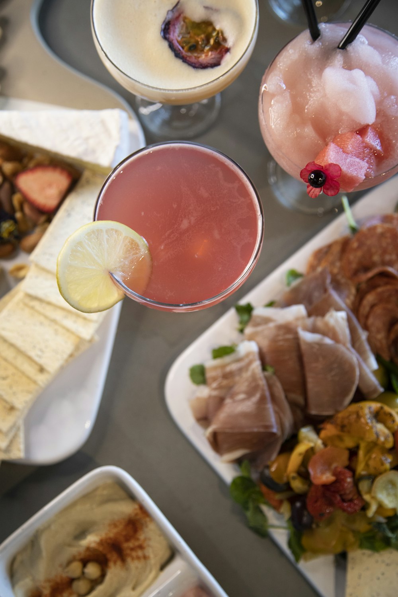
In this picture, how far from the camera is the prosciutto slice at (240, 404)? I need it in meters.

0.572 m

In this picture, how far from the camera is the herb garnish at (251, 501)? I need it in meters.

0.583 m

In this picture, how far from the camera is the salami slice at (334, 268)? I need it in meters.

0.603 m

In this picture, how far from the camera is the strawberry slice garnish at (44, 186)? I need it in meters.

0.596 m

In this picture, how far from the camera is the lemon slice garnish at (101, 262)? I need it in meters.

0.457 m

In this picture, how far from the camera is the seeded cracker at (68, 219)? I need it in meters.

0.593 m

